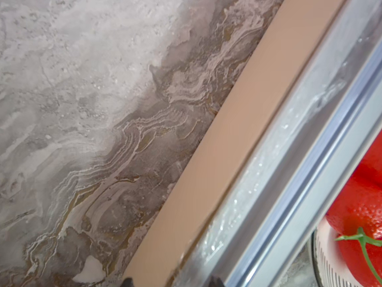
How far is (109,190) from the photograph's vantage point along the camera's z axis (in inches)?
5.49

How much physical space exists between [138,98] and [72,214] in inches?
3.20

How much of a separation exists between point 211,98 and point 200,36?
0.04 m

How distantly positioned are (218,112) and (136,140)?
55 millimetres

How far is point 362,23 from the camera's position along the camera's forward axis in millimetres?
100

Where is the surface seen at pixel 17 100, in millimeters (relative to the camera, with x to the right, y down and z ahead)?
(-97, -22, 119)

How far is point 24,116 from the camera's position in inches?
4.77

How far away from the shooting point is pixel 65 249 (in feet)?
0.45

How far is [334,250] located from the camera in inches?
7.02

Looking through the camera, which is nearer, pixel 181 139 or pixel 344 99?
pixel 344 99

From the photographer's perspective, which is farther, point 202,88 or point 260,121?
point 202,88

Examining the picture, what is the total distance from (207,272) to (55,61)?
13.0cm

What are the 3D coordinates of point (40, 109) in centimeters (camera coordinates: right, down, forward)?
(-8.7, -1.8, 12.3)

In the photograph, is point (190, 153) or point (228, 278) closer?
point (228, 278)

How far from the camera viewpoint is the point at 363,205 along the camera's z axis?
143mm

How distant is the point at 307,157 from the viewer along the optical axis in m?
0.10

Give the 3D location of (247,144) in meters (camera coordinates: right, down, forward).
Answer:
(0.025, 0.001, 0.102)

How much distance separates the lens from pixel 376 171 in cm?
14.8

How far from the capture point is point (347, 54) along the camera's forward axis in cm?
10.0

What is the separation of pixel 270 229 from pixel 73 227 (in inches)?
4.68

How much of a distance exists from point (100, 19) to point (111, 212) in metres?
0.11
